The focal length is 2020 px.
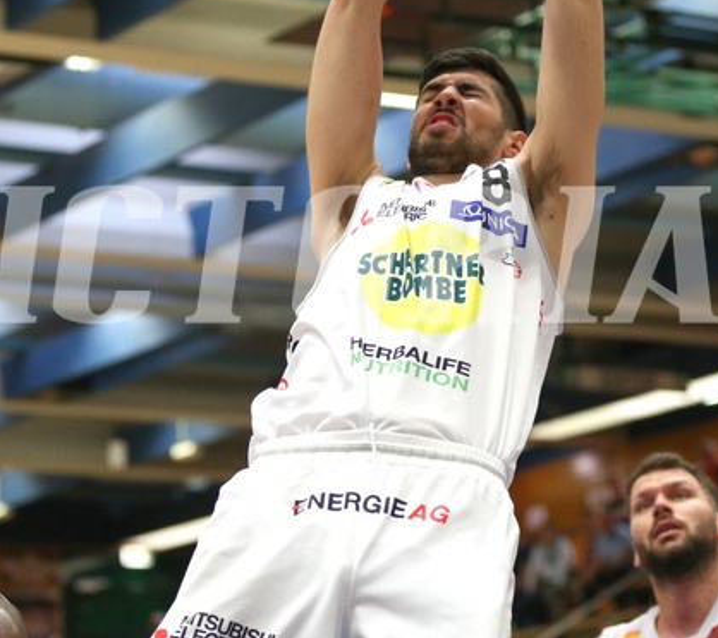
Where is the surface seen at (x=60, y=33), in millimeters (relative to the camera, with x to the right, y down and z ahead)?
(-1872, -1790, 12642)

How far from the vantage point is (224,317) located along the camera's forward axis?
17.8m

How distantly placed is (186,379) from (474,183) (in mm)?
18353

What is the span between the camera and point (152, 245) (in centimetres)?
1662

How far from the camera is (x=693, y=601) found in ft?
21.3

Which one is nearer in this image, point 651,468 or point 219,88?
point 651,468

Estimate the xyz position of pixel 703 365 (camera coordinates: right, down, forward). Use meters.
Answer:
(3.83, 0.52, 22.54)

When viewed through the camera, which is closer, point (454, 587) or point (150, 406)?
point (454, 587)

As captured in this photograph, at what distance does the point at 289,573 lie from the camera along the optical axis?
4211 millimetres

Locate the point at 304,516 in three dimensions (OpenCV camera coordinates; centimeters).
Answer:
(-11, 42, 428)

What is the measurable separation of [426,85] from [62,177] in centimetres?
1071

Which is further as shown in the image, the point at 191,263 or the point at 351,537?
the point at 191,263

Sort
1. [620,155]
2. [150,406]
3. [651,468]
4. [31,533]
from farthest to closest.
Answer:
1. [31,533]
2. [150,406]
3. [620,155]
4. [651,468]

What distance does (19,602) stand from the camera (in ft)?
94.1

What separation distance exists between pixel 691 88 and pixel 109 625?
17206mm

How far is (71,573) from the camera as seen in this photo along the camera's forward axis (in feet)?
96.1

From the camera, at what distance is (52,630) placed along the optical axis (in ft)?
95.7

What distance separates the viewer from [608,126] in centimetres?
1524

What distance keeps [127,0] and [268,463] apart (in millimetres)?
8540

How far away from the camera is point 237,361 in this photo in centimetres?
2266

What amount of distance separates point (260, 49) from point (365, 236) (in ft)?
28.2

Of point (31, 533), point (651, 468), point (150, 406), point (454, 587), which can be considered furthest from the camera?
point (31, 533)

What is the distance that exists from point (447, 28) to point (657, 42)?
4.37ft
